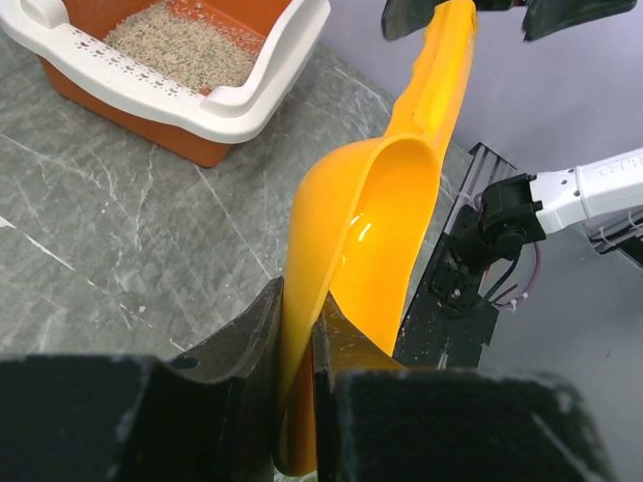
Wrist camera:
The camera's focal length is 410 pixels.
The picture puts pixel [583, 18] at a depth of 19.5cm.
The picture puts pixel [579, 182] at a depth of 46.3cm.
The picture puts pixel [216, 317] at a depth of 43.3cm.
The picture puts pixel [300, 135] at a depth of 62.0cm.
